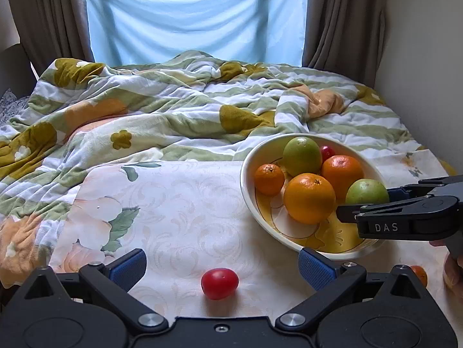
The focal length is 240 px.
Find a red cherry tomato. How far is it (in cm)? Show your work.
Position in the image: (219, 283)
Opposite edges: (200, 284), (238, 284)
Size in the image = 238 - 200 = 38 px
Real size ~ 3.4 cm
Distance = focal length * real size / size in the image = 240 * 3.4 / 38 = 21.5 cm
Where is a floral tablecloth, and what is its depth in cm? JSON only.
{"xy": [189, 203], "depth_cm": 28.7}
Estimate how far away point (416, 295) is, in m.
0.062
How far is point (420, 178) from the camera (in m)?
0.313
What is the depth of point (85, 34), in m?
0.940
